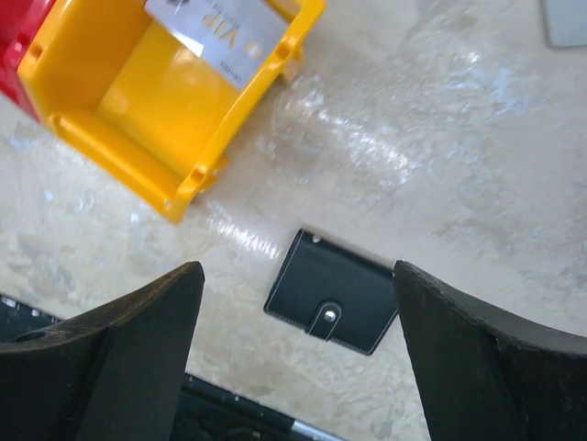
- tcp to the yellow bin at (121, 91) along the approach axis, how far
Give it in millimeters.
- 175mm
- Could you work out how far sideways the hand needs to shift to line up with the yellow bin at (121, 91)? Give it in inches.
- 5.4in to the left
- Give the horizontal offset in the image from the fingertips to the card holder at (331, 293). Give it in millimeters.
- 27mm to the right
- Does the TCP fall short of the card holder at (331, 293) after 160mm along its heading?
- No
